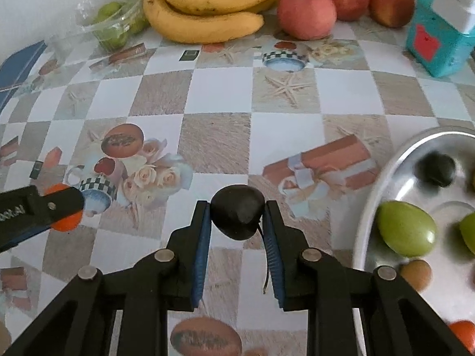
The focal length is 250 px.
Is the dark cherry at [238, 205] to the right of the teal box at [434, 42] or to the left of it, in the image?
left

Is the dark cherry narrow enough to fit between fingers with a 11 millimeters opening? Yes or no?
no

Looking at the dark cherry, would the teal box at [434, 42] have to come closer to the camera or go farther from it to end up there?
closer

On the screen, to get to the teal box at [434, 42], which vertical direction does the dark cherry need to take?
up

